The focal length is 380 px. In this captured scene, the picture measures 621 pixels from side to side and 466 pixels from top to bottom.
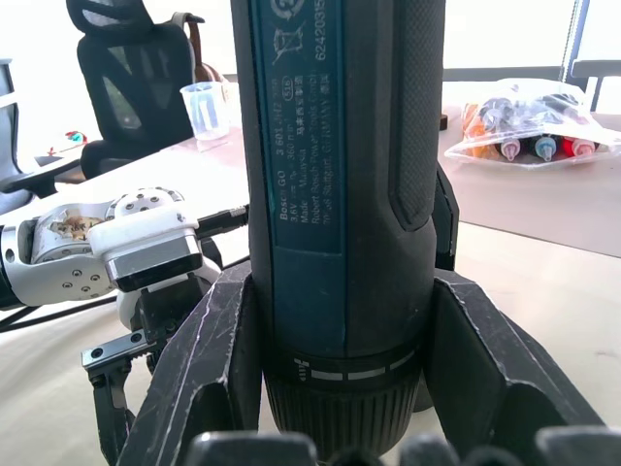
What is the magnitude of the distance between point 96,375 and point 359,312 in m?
0.169

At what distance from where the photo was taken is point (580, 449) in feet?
0.155

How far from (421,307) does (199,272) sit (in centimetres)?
15.3

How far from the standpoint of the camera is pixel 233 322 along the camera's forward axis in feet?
0.217

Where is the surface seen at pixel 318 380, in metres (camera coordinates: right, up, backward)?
(0.002, -0.030, -0.075)

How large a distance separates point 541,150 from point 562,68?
1.514 feet

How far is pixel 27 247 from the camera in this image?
0.248m

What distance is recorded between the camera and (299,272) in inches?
2.67

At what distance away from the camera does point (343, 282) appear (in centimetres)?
6.6

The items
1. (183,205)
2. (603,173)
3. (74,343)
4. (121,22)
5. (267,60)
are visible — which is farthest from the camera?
(121,22)

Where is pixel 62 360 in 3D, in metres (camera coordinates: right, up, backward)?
(-0.187, -0.100, -0.287)

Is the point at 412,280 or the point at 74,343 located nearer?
the point at 412,280

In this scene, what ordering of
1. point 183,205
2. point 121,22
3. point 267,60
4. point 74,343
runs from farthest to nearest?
point 121,22 > point 74,343 > point 183,205 > point 267,60

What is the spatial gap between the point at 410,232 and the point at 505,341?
23 mm

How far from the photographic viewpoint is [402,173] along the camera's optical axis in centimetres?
6.3

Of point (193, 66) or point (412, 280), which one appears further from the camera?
point (193, 66)

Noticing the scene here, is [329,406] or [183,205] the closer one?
[329,406]

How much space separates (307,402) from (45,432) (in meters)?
0.242

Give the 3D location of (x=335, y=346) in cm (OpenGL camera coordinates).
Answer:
(0.5, -2.2, -7.1)

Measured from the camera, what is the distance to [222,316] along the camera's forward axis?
6.8 centimetres

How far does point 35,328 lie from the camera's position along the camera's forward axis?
0.322 metres

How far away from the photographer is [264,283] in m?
0.073
